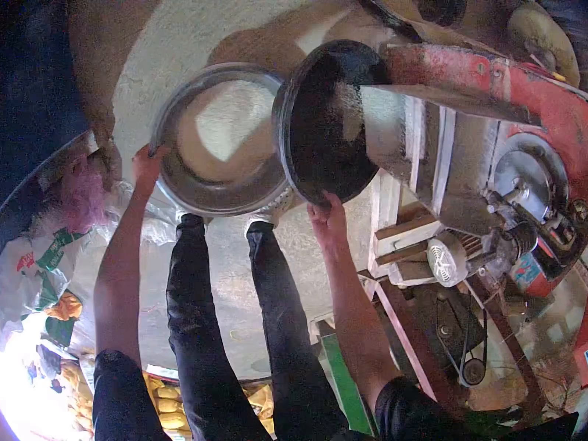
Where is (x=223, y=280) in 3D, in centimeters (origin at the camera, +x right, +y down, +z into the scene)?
(-36.0, 30.4, 108.4)

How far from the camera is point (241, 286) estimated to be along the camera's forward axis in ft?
3.729

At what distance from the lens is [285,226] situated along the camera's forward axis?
95.7cm

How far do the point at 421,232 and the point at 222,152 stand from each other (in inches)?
36.69

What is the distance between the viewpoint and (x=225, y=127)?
1.842ft

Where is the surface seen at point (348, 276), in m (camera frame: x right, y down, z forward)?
(0.106, 0.110, 0.423)

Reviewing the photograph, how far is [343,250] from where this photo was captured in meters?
0.476

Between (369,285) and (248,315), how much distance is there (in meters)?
0.799

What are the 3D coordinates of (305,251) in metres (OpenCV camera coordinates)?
(0.054, 0.147, 1.065)

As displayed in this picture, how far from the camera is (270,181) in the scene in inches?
27.85

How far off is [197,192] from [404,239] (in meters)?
0.896

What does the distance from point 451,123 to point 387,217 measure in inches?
29.99

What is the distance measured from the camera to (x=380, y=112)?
431mm

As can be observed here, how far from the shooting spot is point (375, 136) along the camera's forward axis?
0.467m

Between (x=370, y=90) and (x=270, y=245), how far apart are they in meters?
0.522

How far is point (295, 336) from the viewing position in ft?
1.518

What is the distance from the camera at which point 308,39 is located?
49.0 cm
